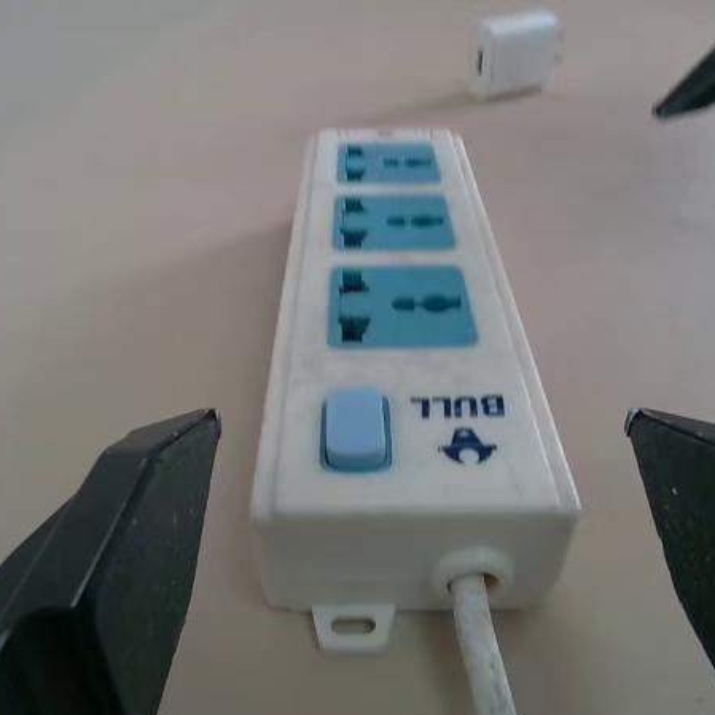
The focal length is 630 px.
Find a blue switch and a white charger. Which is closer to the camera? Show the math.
Blue switch: at (354, 418), depth: about 11.7 cm
White charger: at (513, 56), depth: about 34.6 cm
Depths: 11.7 < 34.6
Closer to the camera: blue switch
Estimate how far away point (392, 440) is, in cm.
11.6
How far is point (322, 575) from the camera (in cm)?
11.9
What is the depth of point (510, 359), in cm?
13.2
